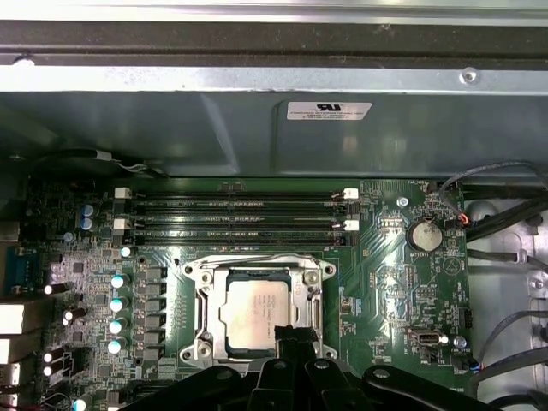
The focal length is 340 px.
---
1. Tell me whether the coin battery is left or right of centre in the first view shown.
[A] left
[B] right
[B]
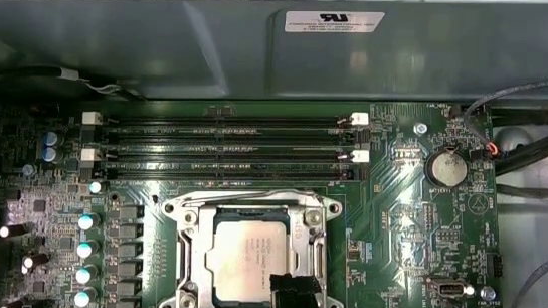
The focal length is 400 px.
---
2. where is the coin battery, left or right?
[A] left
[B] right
[B]
